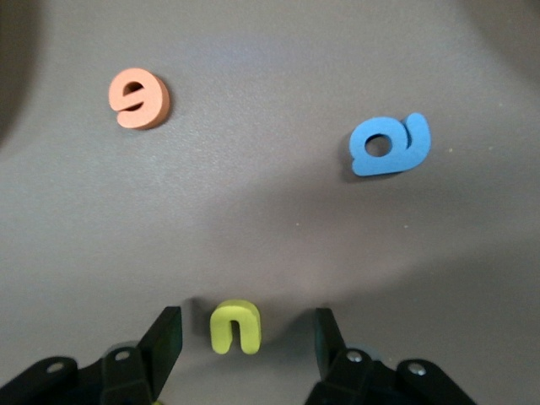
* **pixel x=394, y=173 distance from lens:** 14.5 cm
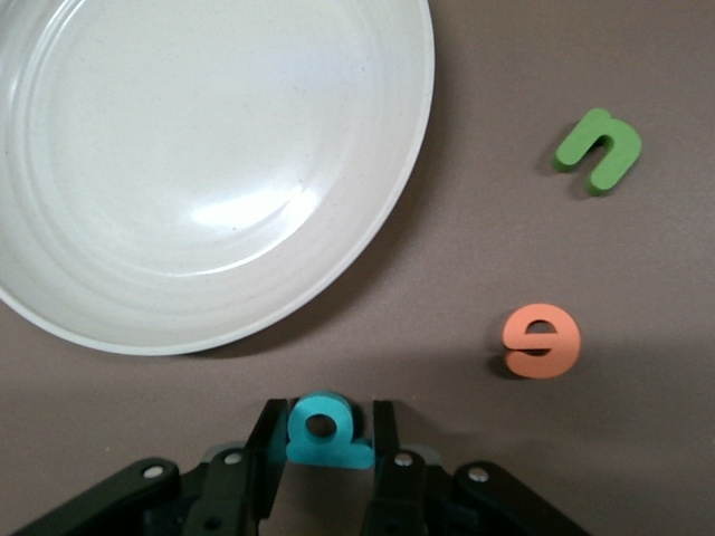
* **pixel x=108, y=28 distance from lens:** 18.9 cm
